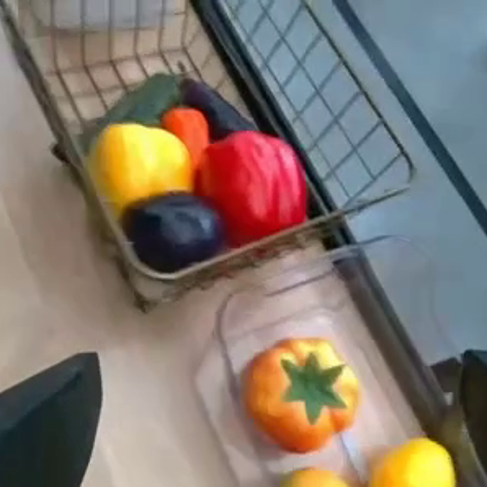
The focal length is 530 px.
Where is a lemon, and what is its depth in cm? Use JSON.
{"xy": [412, 482], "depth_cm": 36.4}
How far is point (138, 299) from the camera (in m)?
0.40
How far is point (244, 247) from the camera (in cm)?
34.1
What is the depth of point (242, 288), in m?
0.44
